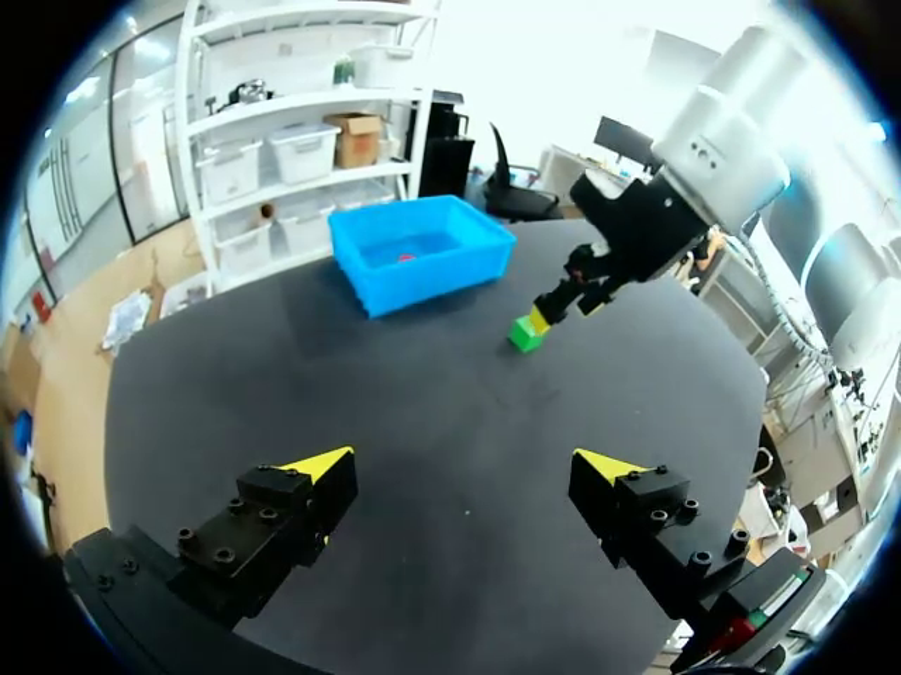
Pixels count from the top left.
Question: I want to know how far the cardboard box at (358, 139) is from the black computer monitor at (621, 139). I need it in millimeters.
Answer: 2524 mm.

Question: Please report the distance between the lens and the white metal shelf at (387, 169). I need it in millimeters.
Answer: 1250 mm.

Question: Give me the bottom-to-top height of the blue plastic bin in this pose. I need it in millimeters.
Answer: 70 mm.

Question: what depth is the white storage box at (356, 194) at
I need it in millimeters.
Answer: 1459 mm.

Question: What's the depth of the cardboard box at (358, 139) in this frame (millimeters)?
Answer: 1058 mm.

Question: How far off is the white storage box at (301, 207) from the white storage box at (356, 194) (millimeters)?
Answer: 337 mm.

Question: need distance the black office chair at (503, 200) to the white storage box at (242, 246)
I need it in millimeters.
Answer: 1359 mm.

